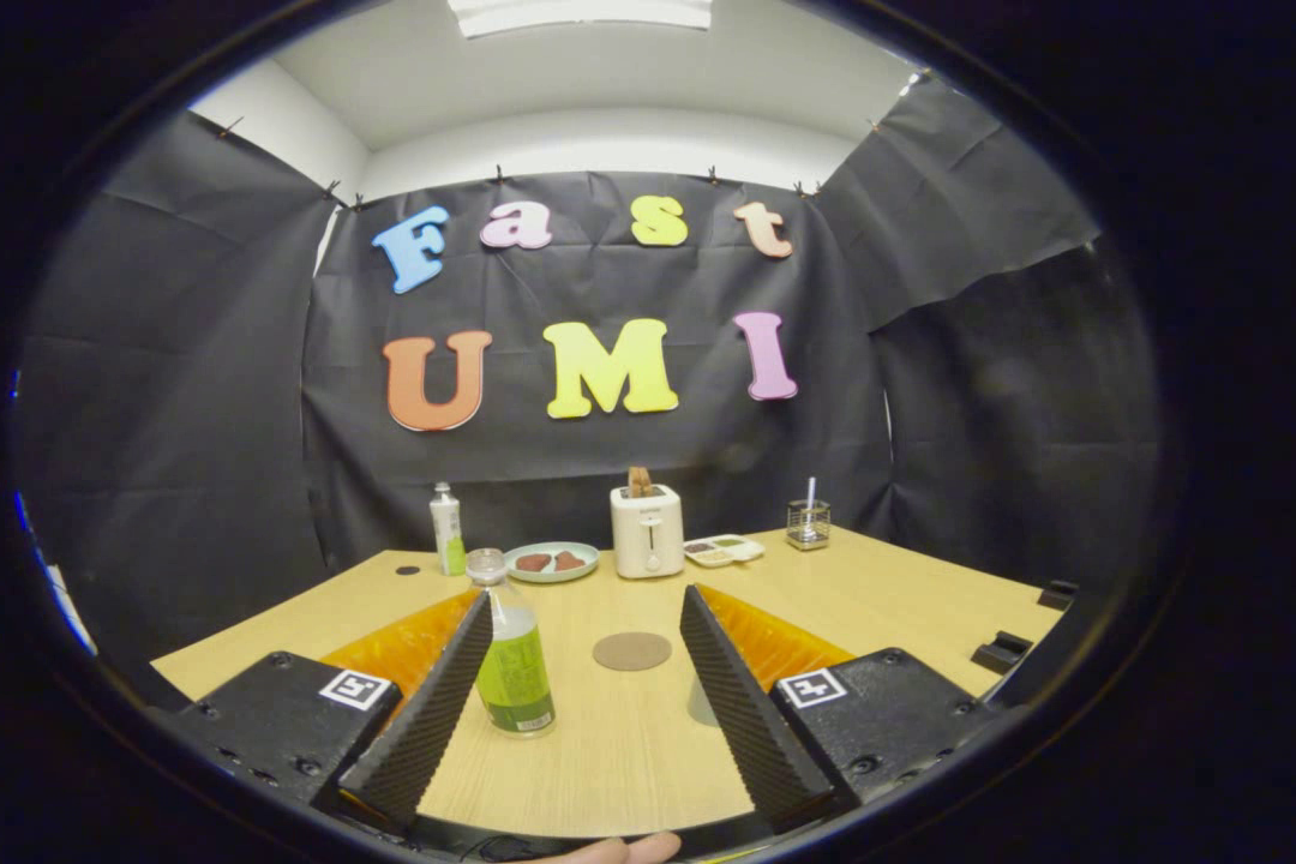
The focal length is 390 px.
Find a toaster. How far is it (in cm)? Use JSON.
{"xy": [647, 531], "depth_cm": 65.6}
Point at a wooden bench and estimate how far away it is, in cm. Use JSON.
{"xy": [893, 601], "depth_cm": 36.0}
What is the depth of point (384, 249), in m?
1.00
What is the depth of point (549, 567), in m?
0.73
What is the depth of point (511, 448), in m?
0.97
